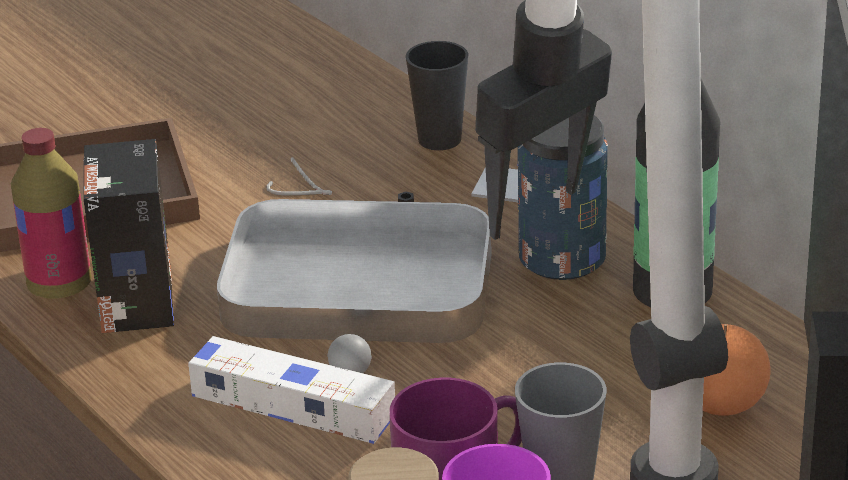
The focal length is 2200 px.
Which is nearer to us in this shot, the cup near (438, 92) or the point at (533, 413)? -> point at (533, 413)
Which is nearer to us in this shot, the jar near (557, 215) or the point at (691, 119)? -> point at (691, 119)
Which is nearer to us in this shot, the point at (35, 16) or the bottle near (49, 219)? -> bottle near (49, 219)
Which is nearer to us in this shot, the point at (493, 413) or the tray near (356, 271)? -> point at (493, 413)
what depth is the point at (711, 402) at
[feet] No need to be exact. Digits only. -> 6
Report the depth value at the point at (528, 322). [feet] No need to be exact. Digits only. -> 7
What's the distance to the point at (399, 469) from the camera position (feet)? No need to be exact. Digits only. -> 6
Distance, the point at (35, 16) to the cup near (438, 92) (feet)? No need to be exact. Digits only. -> 2
